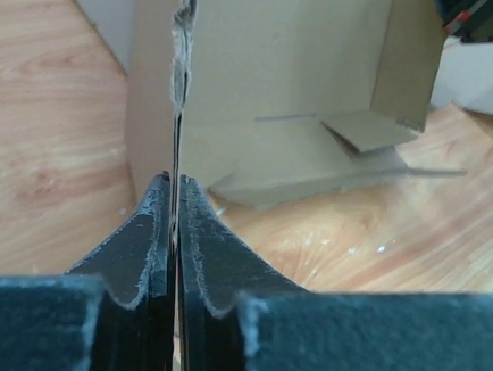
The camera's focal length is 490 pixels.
**How far do I shift left or right to line up with the paper box near (273, 40)?
A: 0.071 metres to the left
B: 0.071 metres to the right**
B

**What's the along-axis gap between the gripper tips and the paper box near (273, 40)?
A: 0.065 metres
B: 0.036 metres
C: 0.116 metres
D: 0.208 metres**
D

